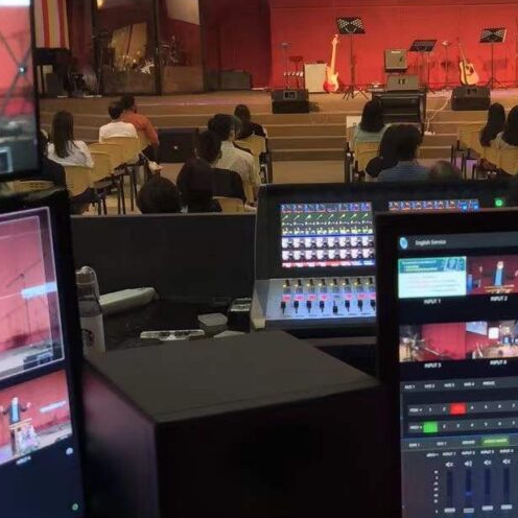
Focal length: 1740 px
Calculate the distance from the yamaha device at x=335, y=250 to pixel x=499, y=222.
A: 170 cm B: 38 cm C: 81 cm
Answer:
A
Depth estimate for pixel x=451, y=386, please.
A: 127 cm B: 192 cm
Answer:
B
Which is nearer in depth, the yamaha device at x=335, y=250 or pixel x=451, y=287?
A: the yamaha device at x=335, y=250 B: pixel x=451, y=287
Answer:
B
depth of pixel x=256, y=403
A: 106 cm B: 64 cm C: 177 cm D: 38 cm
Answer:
C
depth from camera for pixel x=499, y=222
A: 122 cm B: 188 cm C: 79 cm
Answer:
B
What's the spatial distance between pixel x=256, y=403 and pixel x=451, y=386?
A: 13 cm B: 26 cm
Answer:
B
